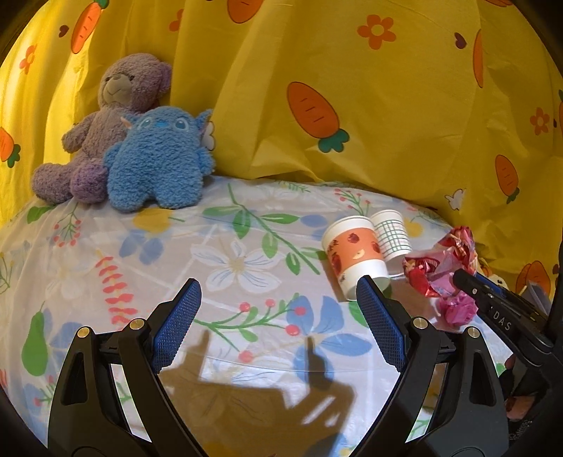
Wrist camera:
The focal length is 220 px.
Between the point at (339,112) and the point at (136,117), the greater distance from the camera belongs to the point at (339,112).
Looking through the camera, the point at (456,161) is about 28.1 cm away.
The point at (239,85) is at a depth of 26.8 cm.
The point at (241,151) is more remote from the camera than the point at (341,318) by 13.0 cm.
